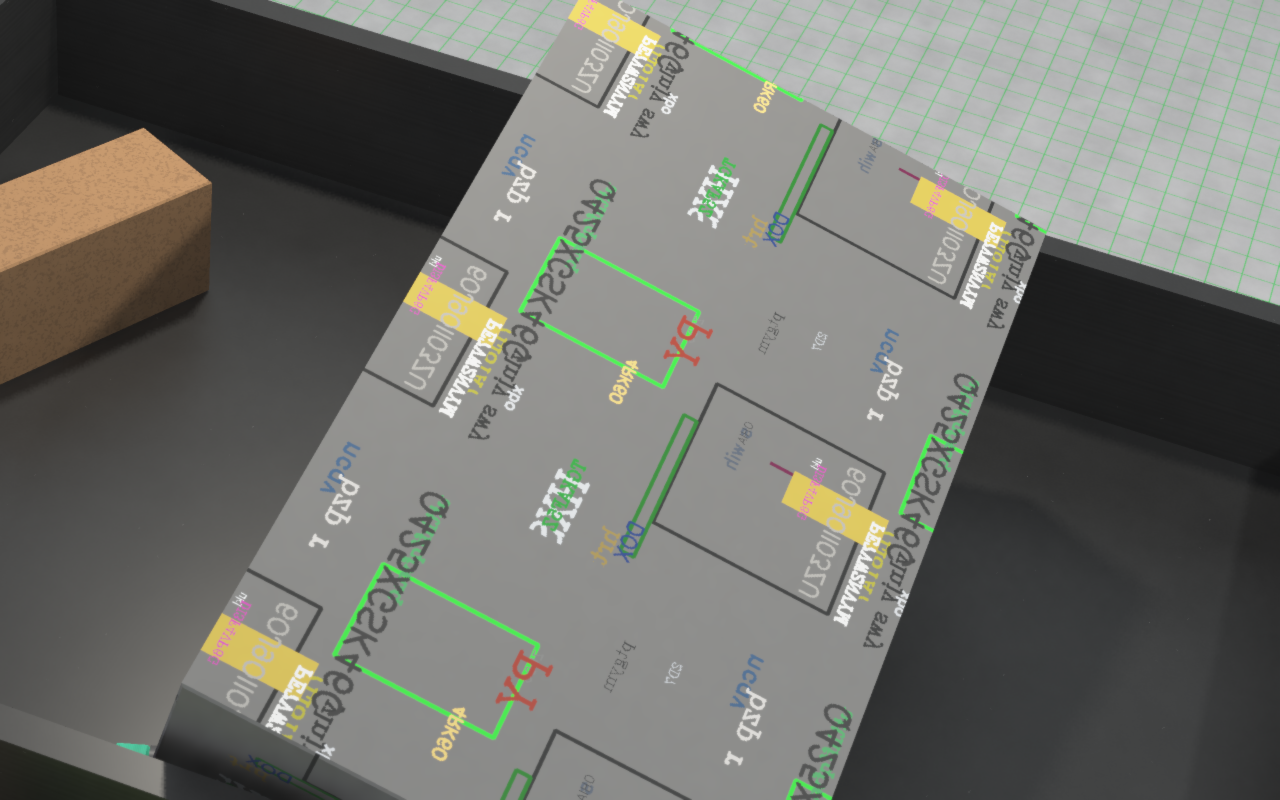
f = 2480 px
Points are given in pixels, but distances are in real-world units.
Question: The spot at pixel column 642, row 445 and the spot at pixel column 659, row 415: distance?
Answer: approx. 1.4 cm

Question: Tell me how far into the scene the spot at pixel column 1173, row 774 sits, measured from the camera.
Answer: approx. 87.8 cm

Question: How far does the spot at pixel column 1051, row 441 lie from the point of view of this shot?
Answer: approx. 100.6 cm

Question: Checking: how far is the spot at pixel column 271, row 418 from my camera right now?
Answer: approx. 95.3 cm

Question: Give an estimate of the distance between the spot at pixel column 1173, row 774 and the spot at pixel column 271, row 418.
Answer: approx. 36.1 cm

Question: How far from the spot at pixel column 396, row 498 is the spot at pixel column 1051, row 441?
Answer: approx. 34.2 cm

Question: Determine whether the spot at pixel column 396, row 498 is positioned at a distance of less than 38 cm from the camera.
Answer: no

